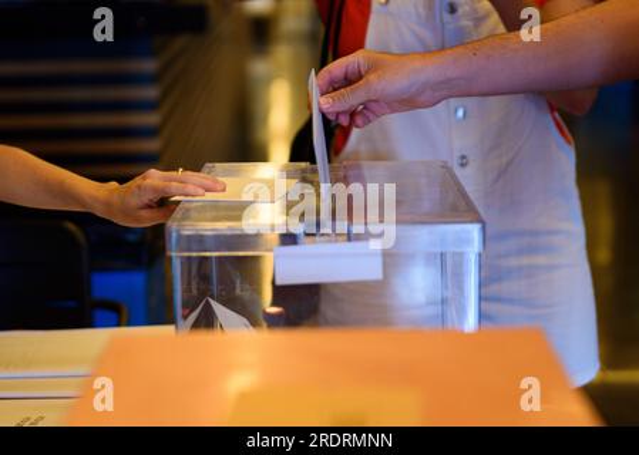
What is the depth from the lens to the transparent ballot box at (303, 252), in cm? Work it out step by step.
Opposite edges: (166, 246), (483, 246)
Actual size across the view: about 38.7 cm
Apparent size = 483 - 166 = 317 px
Focal length: about 1010 px
Distance = focal length * actual size / apparent size = 1010 * 38.7 / 317 = 123.3 cm
